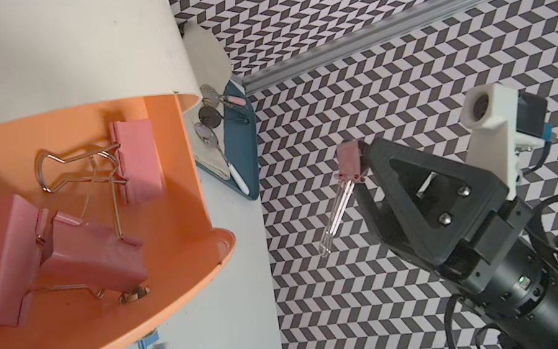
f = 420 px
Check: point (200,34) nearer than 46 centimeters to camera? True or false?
false
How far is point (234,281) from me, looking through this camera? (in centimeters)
Point (234,281) has a depth from the camera of 73.1 centimeters.
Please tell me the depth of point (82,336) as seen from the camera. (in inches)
Point (82,336) lies at roughly 7.1 inches from the camera.
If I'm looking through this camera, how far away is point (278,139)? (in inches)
The camera sees point (278,139) at a depth of 37.8 inches.
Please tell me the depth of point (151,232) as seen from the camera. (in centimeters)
From where the picture was taken, point (151,232) is about 27.8 centimeters away.
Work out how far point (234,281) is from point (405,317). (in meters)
The segment joining point (234,281) and point (405,317) has a length of 0.328 meters.
